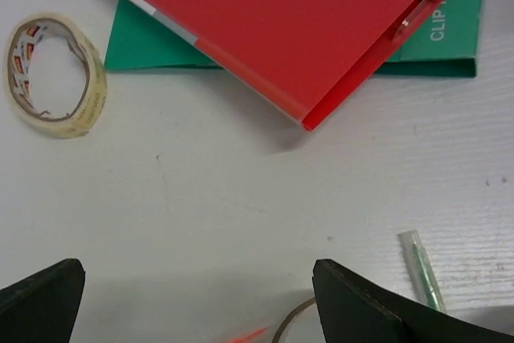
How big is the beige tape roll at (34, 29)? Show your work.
Physical size ≈ 9.3 cm
Opposite edges: (54, 14), (54, 136)
Size in pixels = 136 - 14 = 122 px
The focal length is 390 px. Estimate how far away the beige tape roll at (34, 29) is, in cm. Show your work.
Depth = focal length · physical size / size in pixels = 390 · 9.3 / 122 = 29.7 cm
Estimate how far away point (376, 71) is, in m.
0.23
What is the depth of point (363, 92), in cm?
22.9
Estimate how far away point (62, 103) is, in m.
0.29
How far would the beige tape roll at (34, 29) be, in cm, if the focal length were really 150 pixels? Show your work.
Depth = focal length · physical size / size in pixels = 150 · 9.3 / 122 = 11.4 cm
